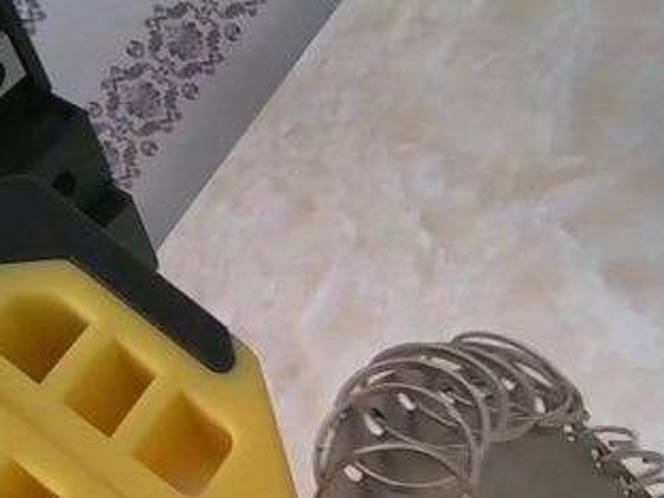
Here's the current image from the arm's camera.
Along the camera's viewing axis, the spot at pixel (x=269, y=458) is 10 cm out.
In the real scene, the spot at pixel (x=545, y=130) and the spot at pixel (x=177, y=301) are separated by 34 cm, point to point.
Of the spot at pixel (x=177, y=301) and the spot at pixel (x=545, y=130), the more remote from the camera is the spot at pixel (x=545, y=130).
